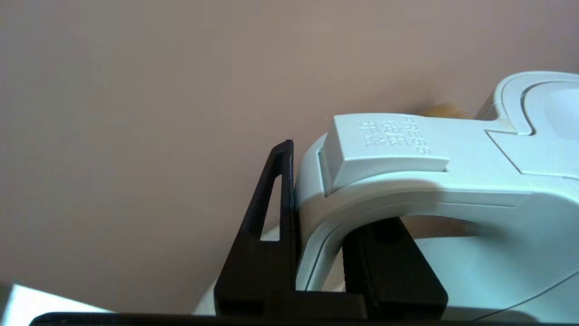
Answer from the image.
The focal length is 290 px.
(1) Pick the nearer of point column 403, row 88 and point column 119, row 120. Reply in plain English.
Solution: Point column 119, row 120 is in front.
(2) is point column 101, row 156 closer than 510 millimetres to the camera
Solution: Yes
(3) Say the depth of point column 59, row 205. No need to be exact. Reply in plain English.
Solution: It's 385 millimetres away.
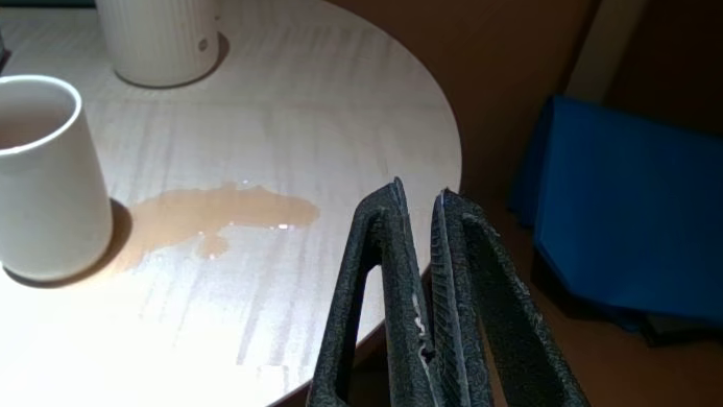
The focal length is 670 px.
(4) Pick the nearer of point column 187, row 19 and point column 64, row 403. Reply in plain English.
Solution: Point column 64, row 403 is in front.
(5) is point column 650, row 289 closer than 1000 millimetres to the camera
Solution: Yes
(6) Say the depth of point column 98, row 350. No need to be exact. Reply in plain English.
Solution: It's 358 millimetres away.
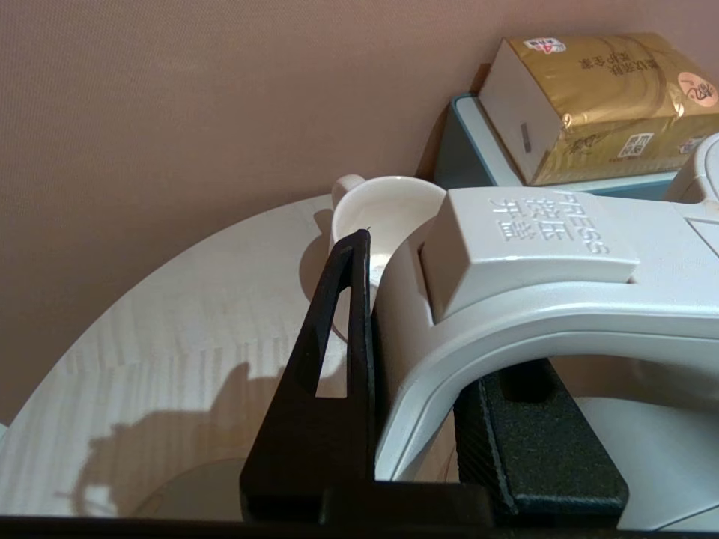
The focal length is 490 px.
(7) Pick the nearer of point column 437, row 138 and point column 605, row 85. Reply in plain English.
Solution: Point column 605, row 85 is in front.
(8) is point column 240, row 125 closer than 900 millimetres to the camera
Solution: Yes
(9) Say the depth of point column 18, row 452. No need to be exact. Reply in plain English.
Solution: It's 315 millimetres away.
